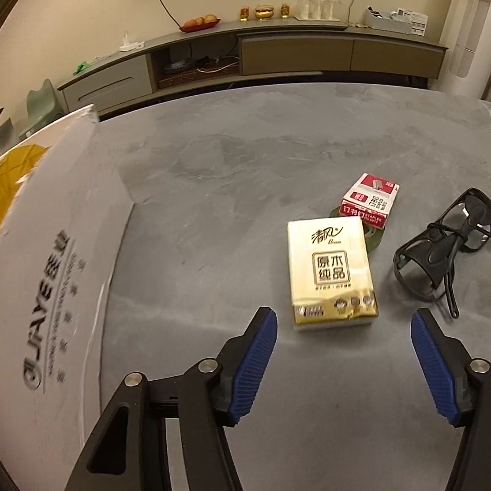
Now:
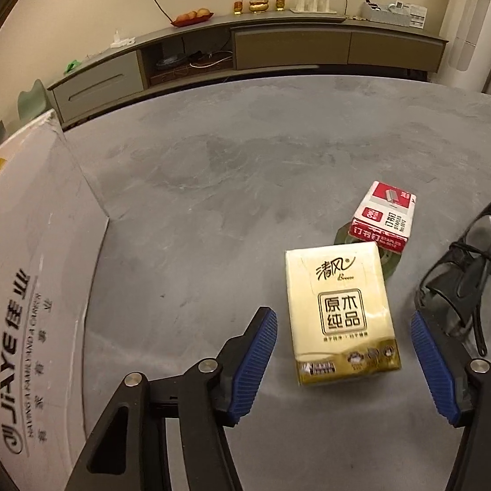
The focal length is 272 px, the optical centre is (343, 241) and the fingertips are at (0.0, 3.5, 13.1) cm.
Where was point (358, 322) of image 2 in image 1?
[343, 276]
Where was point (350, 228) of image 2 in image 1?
[340, 208]
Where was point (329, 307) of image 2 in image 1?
[320, 264]
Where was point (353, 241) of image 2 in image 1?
[342, 216]
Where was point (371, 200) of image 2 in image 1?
[359, 187]
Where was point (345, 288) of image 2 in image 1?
[334, 250]
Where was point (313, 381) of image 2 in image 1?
[306, 322]
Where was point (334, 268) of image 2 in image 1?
[325, 235]
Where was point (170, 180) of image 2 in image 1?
[189, 171]
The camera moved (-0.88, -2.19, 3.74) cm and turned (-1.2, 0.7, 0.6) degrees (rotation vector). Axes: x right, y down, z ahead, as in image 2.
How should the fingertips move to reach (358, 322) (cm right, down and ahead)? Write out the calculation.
Match in image 1: (343, 276)
Lens distortion: small
Corrected for the turn = (343, 276) rotated by (1.2, -0.7, -0.6) degrees = (340, 270)
Disparity in y = 270 - 322 = -52 px
Pixels from centre = 270 - 241 = 29 px
Depth = (focal length * move down - pixels from centre * move ahead) / disparity = (272 * (-2.19) - 29 * 3.74) / (-52) = (-595.68 - 108.46) / (-52) = -704.14 / (-52) = 13.5 cm
Right of the camera ~ 0.8 cm
Down from the camera ~ 4.2 cm
From the fingertips = (right, down, depth) - fingertips = (0.8, 4.2, 13.5) - (0.0, 3.5, 13.1) = (0.8, 0.7, 0.4) cm
Between the fingers? yes
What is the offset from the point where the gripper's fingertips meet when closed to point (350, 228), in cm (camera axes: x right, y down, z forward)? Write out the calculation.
Match in image 1: (340, 208)
Lens distortion: small
Corrected for the turn = (340, 208) rotated by (1.2, -0.7, -0.6) degrees = (336, 202)
Disparity in y = 202 - 228 = -26 px
Pixels from centre = 202 - 241 = -39 px
Depth = (focal length * move down - pixels from centre * move ahead) / disparity = (272 * (-2.19) - (-39) * 3.74) / (-26) = (-595.68 - (-145.86)) / (-26) = -449.82 / (-26) = 17.3 cm
Right of the camera = (x - centre x) * depth / focal length = (350 - 343) * 17.3 / 272 = 0.4 cm
Down from the camera = (y - centre y) * depth / focal length = (228 - 241) * 17.3 / 272 = -0.8 cm
From the fingertips = (right, down, depth) - fingertips = (0.4, -0.8, 17.3) - (0.0, 3.5, 13.1) = (0.4, -4.3, 4.2) cm
Between the fingers? no
